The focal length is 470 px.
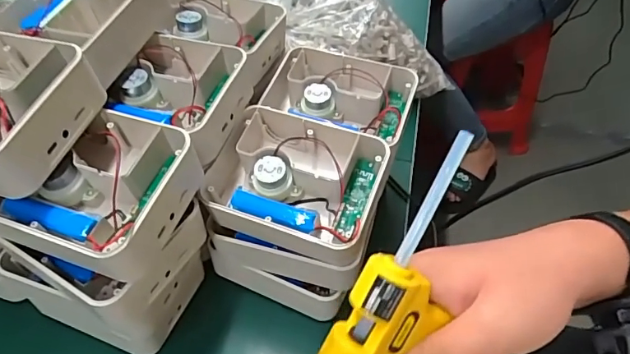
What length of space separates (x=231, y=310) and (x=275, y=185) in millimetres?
132

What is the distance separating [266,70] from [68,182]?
0.684ft

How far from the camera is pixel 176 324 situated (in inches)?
15.76

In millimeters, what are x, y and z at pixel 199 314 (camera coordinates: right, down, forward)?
(-102, 122, 410)

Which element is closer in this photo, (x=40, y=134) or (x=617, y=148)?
(x=40, y=134)

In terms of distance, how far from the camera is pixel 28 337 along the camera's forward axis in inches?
15.12

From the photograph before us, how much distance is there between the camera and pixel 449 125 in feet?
4.619

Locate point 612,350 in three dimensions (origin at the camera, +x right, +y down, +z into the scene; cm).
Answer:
(17.6, 10.3, 28.5)

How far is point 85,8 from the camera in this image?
36.5 cm

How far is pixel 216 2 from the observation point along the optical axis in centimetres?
47.0

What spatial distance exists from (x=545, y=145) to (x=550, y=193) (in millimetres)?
164

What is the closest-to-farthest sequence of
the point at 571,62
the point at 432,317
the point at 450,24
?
1. the point at 432,317
2. the point at 450,24
3. the point at 571,62

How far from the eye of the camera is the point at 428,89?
0.620m

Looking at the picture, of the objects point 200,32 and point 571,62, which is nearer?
point 200,32

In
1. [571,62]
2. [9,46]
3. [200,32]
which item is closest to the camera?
[9,46]

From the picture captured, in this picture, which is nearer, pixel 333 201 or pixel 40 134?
pixel 40 134

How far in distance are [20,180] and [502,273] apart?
0.285 meters

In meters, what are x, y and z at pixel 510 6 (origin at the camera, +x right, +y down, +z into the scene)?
(0.487, -0.427, 1.199)

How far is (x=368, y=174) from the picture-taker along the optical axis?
14.74 inches

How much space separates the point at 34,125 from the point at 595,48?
1504mm

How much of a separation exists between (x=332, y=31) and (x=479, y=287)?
1.249 ft

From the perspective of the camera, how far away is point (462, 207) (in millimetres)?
1471

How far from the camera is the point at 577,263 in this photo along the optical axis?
0.281 m
